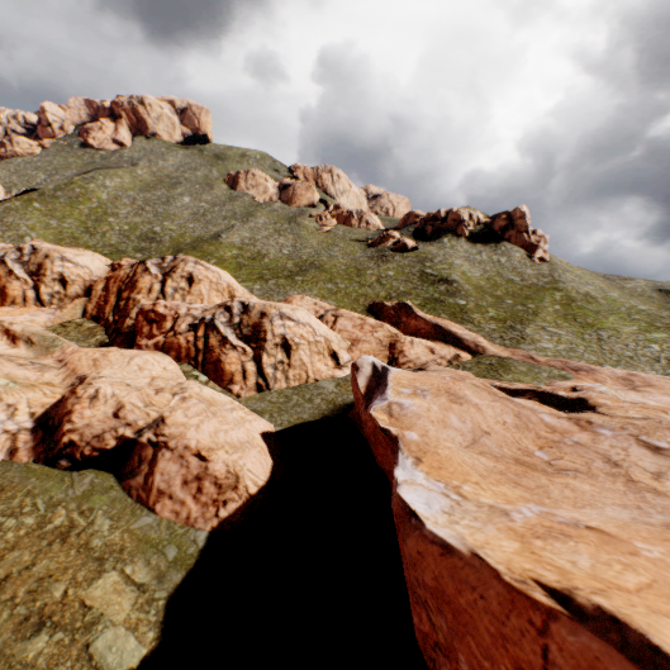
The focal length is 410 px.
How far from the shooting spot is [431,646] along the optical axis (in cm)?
981

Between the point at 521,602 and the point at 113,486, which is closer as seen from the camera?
the point at 521,602

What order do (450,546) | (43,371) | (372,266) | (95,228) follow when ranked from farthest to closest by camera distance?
1. (95,228)
2. (372,266)
3. (43,371)
4. (450,546)

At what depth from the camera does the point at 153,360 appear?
3094cm

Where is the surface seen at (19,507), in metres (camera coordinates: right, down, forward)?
(-15.81, 8.64, 19.31)

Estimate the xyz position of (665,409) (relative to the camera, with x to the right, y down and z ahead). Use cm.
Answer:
(1709, 393, 2127)

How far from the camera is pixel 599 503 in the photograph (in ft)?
42.9

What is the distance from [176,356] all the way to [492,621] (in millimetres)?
30302

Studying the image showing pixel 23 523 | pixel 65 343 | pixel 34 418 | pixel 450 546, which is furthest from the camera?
pixel 65 343

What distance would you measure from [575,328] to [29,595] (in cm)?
5144

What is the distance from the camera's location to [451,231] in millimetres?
76493

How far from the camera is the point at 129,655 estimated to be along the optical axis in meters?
13.5

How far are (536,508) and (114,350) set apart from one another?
107 feet

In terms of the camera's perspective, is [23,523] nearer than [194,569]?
No

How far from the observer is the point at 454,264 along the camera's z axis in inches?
2641

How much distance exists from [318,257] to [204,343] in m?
41.9

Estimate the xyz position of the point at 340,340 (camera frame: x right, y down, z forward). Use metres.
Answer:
(0.42, 0.57, 38.14)

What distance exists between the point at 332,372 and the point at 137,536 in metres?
20.2

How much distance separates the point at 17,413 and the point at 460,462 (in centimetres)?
2554

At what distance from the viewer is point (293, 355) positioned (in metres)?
34.0

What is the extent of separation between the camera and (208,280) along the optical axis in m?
44.5

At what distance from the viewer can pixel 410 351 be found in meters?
38.0

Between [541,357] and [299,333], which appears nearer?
[299,333]
